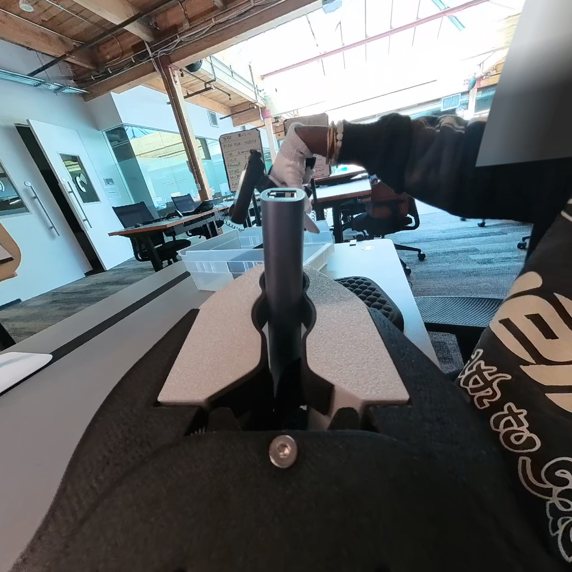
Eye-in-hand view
Guess how far the door panel seen at <79, 178> is from the lens. Use a full sentence.
The camera sees the door panel seen at <79, 178> at a depth of 4.22 m.
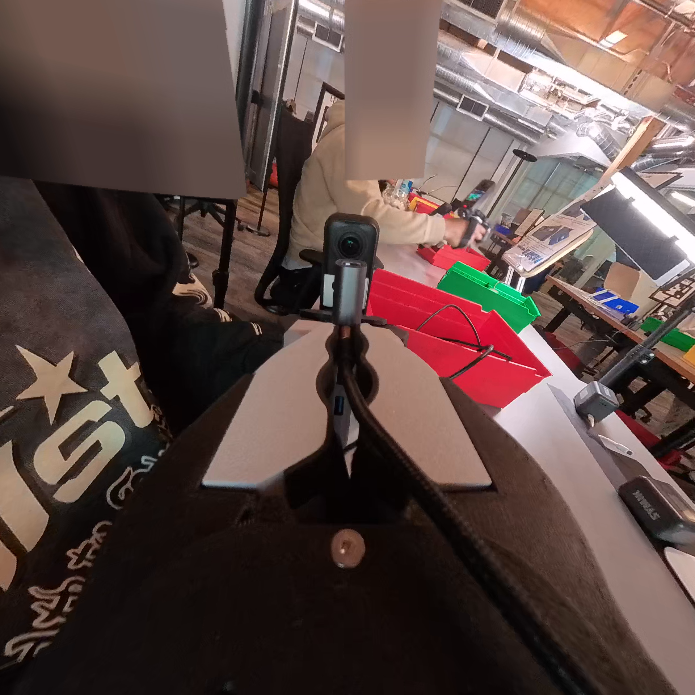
Guess how far the red bin seen at <500, 361> is from the lens. Use a full sentence.
The camera sees the red bin seen at <500, 361> at a depth of 0.43 m.
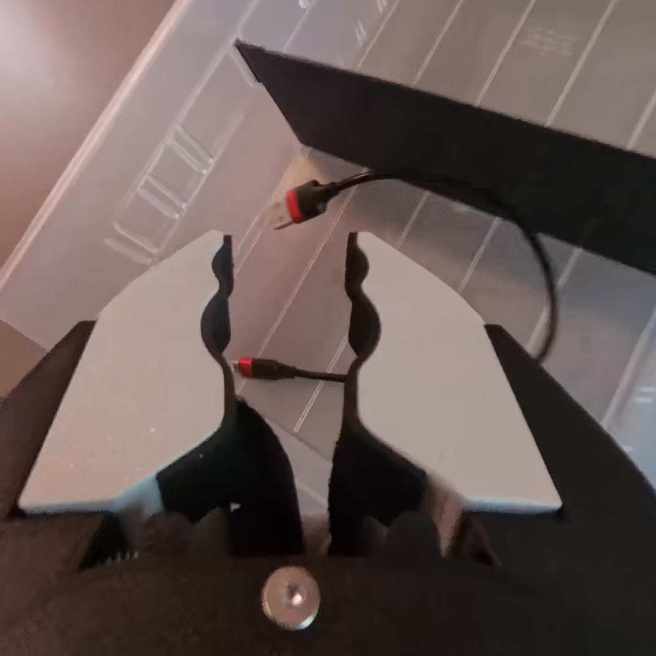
Guess how far the black divider seen at <523, 149> is from the lens. Use a full sentence.
The camera sees the black divider seen at <523, 149> at a depth of 0.16 m.
